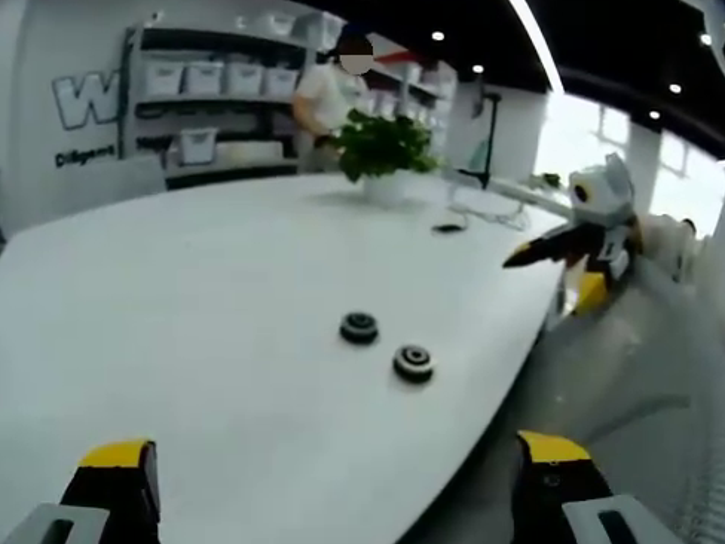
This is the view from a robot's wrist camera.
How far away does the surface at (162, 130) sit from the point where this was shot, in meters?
roughly 2.066 meters
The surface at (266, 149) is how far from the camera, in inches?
roughly 101.1 inches
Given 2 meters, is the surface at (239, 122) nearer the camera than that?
no
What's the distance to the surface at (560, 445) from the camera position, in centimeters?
roughly 8.0 centimeters
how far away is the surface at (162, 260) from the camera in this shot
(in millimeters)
roughly 476 millimeters
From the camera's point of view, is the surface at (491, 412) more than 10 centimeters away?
yes
